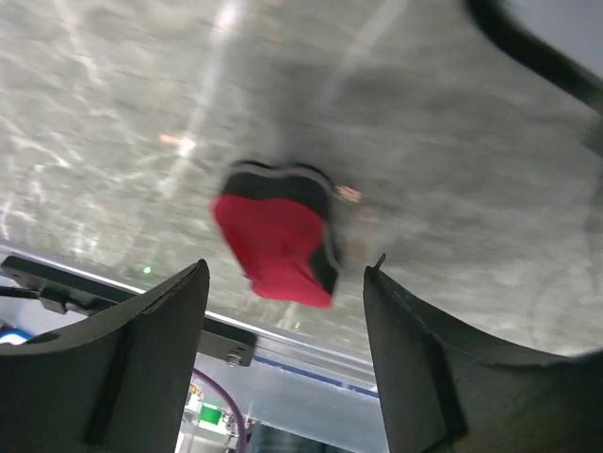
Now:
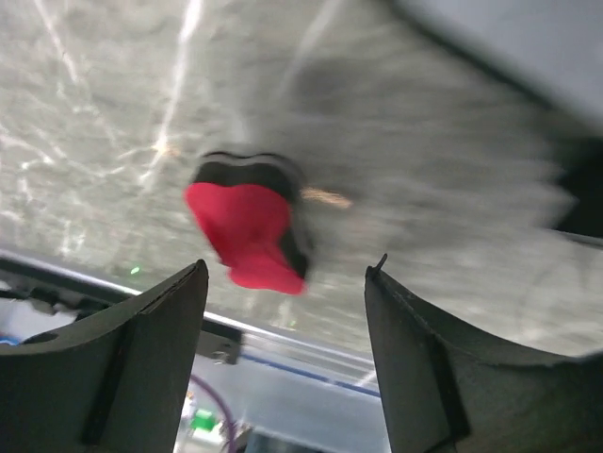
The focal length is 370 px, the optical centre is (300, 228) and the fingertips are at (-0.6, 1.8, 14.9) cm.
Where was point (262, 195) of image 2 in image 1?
[295, 209]
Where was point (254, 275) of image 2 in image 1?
[280, 287]
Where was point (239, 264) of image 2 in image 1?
[265, 277]
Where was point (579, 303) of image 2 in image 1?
out of view
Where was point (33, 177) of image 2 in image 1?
[47, 180]
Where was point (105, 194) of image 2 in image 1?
[122, 199]
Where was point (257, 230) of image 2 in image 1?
[287, 245]
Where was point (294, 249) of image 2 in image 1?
[324, 264]
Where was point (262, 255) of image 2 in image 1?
[290, 269]
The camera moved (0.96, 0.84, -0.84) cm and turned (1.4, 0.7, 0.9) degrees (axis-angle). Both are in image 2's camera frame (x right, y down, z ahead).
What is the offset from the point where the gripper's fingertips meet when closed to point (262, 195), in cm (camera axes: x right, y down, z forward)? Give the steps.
In image 1: (295, 209)
Lens distortion: small
Corrected for the turn = (295, 209) rotated by (-1.4, -0.7, -0.9) degrees = (290, 218)
Shift in x = 290 - 262 = 28 px
Pixels from centre = 290 - 300 = -10 px
Depth = (focal length * move right - pixels from centre * move ahead) / shift = (370 * 0.96 - (-10) * (-0.84)) / 28 = (355.2 - 8.4) / 28 = 346.8 / 28 = 12.4 cm
Right of the camera = (x - centre x) * depth / focal length = (262 - 300) * 12.4 / 370 = -1.3 cm
Down from the camera = (y - centre y) * depth / focal length = (195 - 228) * 12.4 / 370 = -1.1 cm
Offset = (right, down, depth) - fingertips = (-1.3, -1.1, 12.4) - (-0.6, 1.8, 14.9) = (-0.7, -2.9, -2.5) cm
If I closed now, would that point be between the fingertips? no
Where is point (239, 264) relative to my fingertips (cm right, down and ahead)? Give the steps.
In image 1: (265, 277)
Lens distortion: small
Corrected for the turn = (265, 277) rotated by (-1.4, -0.7, -0.9) degrees = (261, 287)
Shift in y = 287 - 264 = 23 px
Pixels from centre = 287 - 228 = 59 px
Depth = (focal length * move down - pixels from centre * move ahead) / shift = (370 * 0.84 - 59 * (-0.84)) / 23 = (310.8 - (-49.56)) / 23 = 360.36 / 23 = 15.7 cm
Right of the camera = (x - centre x) * depth / focal length = (239 - 300) * 15.7 / 370 = -2.6 cm
Down from the camera = (y - centre y) * depth / focal length = (264 - 228) * 15.7 / 370 = 1.5 cm
Offset = (right, down, depth) - fingertips = (-2.6, 1.5, 15.7) - (-0.6, 1.8, 14.9) = (-2.0, -0.3, 0.8) cm
If I closed now, would that point be between the fingertips? maybe
